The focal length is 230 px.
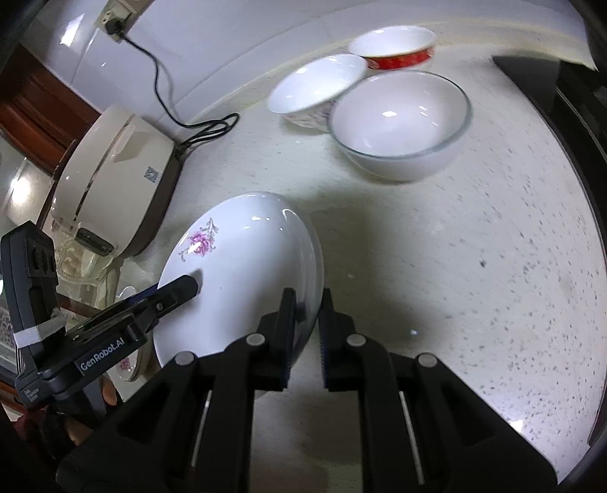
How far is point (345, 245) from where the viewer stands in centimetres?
15.6

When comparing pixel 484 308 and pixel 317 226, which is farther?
pixel 317 226

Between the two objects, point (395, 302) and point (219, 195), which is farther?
point (219, 195)

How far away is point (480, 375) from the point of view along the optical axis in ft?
0.275

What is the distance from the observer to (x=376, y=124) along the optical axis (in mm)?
161

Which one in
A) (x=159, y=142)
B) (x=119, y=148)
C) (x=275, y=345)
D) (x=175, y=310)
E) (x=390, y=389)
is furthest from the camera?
(x=159, y=142)

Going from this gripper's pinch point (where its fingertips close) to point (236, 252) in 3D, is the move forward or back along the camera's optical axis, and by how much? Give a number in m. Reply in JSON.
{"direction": "forward", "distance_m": 0.032}

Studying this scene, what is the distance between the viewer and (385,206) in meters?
0.153

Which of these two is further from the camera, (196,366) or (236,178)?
(236,178)

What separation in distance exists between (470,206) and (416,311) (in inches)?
2.99

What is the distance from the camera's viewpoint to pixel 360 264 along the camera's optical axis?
0.146 meters

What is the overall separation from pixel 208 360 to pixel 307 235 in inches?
3.13

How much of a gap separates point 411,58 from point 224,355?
0.806 feet

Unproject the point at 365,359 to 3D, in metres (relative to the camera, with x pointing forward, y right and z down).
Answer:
(0.064, 0.018, 0.036)

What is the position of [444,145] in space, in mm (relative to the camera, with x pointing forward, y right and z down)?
(92, 67, -47)

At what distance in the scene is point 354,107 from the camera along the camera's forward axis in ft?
0.496

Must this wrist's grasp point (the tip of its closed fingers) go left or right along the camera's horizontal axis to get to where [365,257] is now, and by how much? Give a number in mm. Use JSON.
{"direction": "right", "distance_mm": 36}

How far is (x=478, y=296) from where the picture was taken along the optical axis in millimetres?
102

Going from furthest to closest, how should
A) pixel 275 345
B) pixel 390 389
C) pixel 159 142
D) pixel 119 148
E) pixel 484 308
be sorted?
pixel 159 142 > pixel 119 148 > pixel 484 308 > pixel 275 345 > pixel 390 389

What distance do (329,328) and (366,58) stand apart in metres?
0.220

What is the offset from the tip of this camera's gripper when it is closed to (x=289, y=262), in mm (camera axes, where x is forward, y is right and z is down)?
(8, -11, -25)

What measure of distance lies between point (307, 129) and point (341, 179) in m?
0.093

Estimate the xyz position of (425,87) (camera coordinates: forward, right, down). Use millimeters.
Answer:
(124, 85, -110)

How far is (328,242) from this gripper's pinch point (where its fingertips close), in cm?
5.2

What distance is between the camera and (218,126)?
0.356 m

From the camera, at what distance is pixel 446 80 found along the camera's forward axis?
0.344 ft

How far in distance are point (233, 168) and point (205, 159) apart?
0.321 ft
